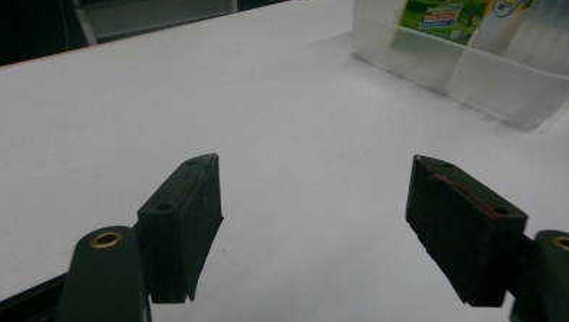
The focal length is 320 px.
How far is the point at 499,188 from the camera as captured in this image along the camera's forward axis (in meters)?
0.225

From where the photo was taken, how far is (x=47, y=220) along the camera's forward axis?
0.644 ft

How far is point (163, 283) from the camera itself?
0.071 metres

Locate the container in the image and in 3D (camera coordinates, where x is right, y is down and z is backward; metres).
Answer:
(483,77), at (0.175, -0.073, -0.276)

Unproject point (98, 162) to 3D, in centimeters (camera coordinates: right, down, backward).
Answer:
(-14.0, 0.1, -23.6)

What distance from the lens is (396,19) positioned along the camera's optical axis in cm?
31.9

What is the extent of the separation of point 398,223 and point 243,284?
4.03 inches

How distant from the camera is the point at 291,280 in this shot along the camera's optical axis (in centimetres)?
17.2

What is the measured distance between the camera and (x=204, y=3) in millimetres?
1687

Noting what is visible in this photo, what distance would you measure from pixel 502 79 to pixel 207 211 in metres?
0.283

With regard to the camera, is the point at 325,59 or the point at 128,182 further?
the point at 325,59

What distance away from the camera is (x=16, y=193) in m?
0.213

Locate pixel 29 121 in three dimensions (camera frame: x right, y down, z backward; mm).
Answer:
(-222, -34, -273)

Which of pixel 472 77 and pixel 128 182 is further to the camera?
pixel 472 77

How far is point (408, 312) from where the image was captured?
160 millimetres

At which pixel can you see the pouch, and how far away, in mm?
(456, 6), 291 mm

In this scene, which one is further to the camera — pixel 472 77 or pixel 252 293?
pixel 472 77

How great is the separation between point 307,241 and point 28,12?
1770 mm

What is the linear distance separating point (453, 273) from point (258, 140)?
0.636 feet
